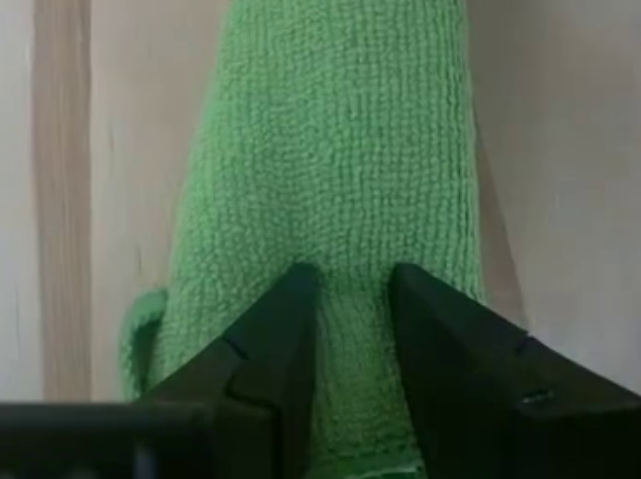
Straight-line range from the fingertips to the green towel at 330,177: 2.1cm.
